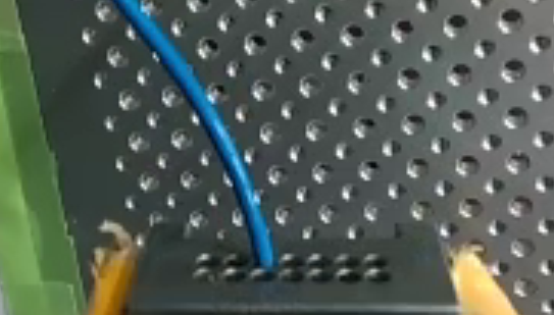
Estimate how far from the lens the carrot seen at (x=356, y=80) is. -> not in view
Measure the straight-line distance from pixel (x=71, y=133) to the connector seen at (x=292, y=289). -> 30.2 cm
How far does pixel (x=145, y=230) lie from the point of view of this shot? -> 42.1 cm
